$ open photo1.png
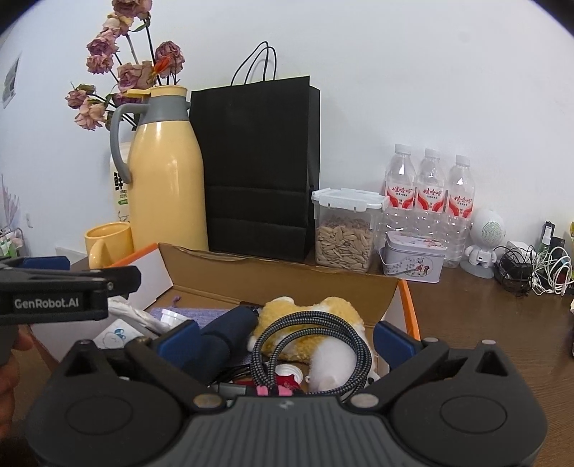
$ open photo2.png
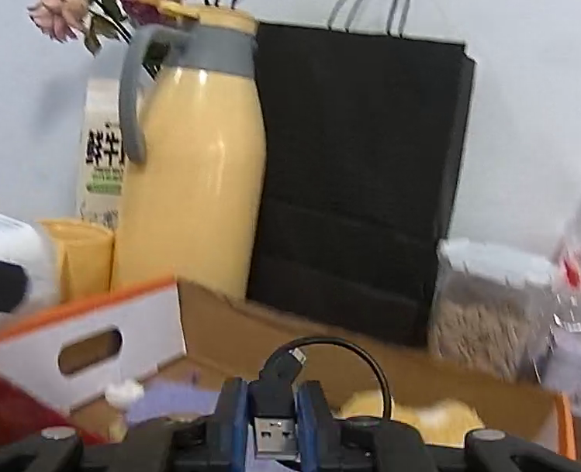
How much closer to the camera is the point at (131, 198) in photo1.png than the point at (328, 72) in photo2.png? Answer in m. 0.234 metres
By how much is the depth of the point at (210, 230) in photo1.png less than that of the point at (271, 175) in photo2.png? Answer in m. 0.121 metres
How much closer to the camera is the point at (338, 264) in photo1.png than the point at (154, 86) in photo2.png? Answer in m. 0.076 metres
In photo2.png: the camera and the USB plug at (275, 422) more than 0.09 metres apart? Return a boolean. true
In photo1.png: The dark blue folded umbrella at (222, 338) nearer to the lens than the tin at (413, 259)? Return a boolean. true
